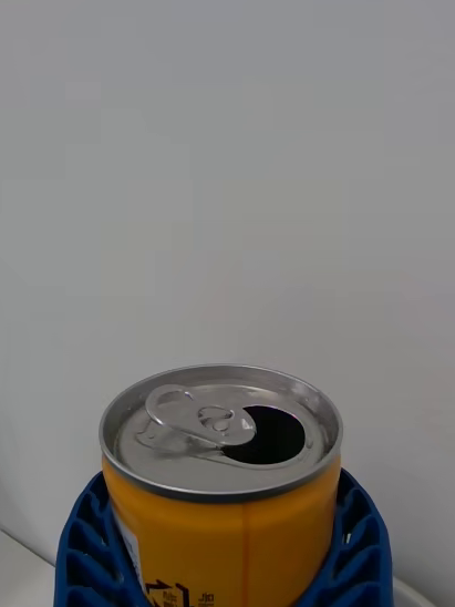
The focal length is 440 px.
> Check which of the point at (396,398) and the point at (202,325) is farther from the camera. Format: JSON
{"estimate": "point at (202,325)"}
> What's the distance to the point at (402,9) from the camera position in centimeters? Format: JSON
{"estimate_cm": 15.4}
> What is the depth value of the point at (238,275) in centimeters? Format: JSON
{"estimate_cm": 22.2}
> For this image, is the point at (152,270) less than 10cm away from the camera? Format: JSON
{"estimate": false}
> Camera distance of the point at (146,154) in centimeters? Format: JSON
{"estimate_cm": 23.4}
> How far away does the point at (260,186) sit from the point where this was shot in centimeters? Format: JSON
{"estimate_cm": 20.1}
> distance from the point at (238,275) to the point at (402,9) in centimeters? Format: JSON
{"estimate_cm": 12.4}
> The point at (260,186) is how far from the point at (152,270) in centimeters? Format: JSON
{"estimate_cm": 9.1}
